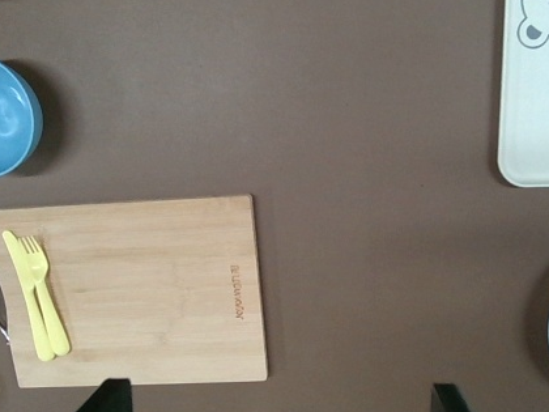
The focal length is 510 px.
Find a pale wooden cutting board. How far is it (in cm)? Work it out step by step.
Pixel: (154, 283)
Edges: (5, 302), (259, 287)
Span in the image = √((259 − 5)² + (302 − 287)²) = 254 px
True span ≈ 32.5 cm
Depth = focal length × true span ÷ span in the image = 510 × 32.5 ÷ 254 = 65.3 cm
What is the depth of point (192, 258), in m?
0.612
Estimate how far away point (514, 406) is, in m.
0.654
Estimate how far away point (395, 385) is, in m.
0.652
